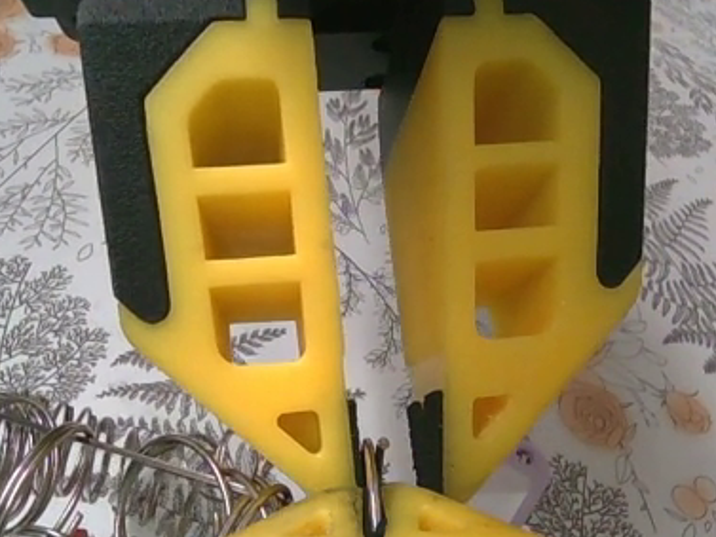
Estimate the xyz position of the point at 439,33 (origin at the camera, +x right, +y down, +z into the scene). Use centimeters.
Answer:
(1.0, -2.8, 8.9)

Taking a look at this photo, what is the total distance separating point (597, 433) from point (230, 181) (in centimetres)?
22.2

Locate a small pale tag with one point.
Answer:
[517,479]

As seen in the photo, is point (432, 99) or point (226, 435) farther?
point (226, 435)

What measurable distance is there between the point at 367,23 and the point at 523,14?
4.4cm

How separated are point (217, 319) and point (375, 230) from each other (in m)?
0.231

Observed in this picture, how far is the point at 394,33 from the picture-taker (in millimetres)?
125

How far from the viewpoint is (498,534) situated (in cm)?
7.6

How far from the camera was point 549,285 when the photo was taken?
0.096 m

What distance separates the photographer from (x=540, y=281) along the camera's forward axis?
0.098 meters

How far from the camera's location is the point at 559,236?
9.3 cm

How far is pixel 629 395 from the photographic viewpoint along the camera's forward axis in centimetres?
28.5

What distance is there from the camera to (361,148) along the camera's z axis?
35.7 cm

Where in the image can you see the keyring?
(369, 465)

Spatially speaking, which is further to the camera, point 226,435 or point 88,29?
point 226,435

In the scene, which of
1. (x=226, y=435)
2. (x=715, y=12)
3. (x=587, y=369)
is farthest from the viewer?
(x=715, y=12)

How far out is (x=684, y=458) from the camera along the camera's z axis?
270 mm

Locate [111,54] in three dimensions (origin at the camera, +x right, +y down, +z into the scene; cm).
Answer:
(-2.8, -2.4, 8.3)
